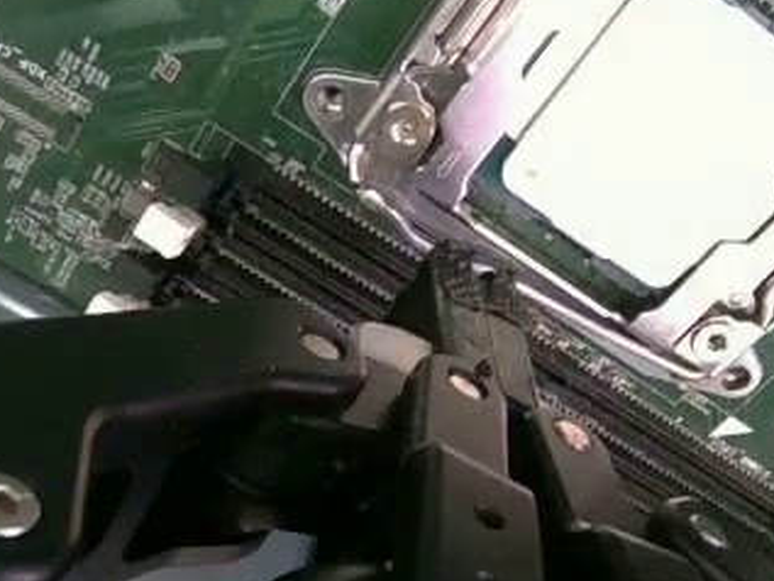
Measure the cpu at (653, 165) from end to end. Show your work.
Physical size: about 4.3 cm
Edge pixels: (588, 247), (763, 31)
Size in pixels = sqrt((763 - 588)^2 + (247 - 31)^2) = 278 px
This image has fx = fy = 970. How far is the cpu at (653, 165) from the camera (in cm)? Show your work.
Distance from the camera = focal length * physical size / size in pixels = 970 * 4.3 / 278 = 15.0 cm
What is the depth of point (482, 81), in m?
0.154
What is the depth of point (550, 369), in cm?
18.7
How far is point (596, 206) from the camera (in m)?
0.163
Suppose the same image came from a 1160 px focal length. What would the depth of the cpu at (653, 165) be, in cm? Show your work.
Distance from the camera = focal length * physical size / size in pixels = 1160 * 4.3 / 278 = 17.9 cm
